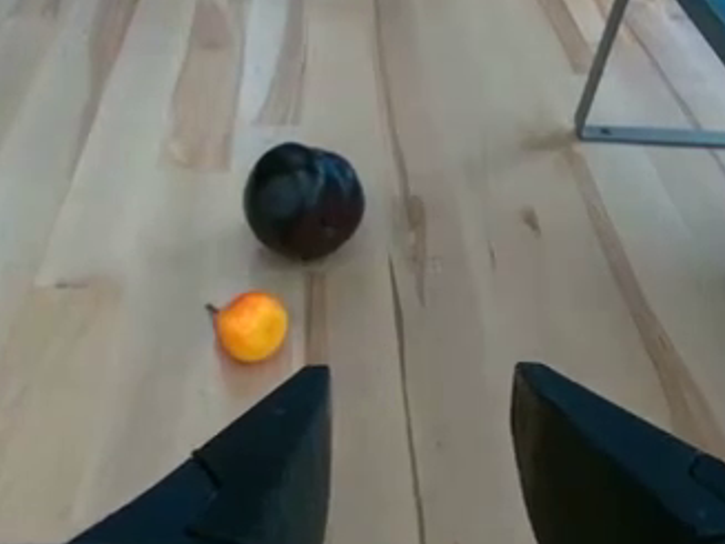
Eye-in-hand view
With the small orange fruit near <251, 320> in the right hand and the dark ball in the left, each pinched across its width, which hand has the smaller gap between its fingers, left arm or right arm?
right arm
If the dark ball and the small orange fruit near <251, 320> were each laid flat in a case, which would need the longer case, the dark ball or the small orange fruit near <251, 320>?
the dark ball
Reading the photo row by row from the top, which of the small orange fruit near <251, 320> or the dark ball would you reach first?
the dark ball
